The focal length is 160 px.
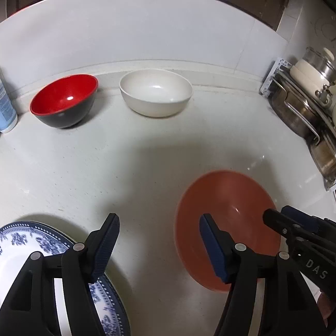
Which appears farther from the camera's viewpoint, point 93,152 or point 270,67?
point 270,67

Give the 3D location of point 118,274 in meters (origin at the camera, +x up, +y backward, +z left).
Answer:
(-0.113, -0.136, 0.051)

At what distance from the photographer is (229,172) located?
0.17 meters

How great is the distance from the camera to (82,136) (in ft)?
0.73

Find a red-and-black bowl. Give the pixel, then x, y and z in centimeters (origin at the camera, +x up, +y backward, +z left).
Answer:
(64,101), at (12.7, -23.0, 18.8)

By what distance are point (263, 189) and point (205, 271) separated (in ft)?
0.36

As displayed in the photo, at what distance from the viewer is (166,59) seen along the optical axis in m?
0.30

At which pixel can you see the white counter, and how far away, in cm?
(136, 165), 21.1 cm

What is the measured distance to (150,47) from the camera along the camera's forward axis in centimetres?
26.1

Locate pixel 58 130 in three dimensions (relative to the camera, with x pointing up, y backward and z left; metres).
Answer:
(0.068, -0.224, 0.189)

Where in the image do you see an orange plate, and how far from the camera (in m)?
[226, 219], 0.172 m

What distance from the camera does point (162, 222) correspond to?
17.7cm

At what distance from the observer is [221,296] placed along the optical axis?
0.14m

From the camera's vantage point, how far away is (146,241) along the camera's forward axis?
6.39 inches

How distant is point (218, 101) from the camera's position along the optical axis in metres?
0.34

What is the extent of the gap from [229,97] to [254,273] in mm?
416

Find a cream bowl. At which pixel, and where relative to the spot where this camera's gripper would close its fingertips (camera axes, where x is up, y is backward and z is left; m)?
[156, 93], offset (0.191, -0.166, 0.014)

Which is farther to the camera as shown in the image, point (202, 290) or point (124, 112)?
point (124, 112)

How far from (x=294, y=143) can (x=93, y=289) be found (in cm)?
51.7

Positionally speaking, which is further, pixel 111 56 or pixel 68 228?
pixel 111 56

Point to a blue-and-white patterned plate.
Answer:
(13, 248)

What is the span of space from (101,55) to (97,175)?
24.5 centimetres
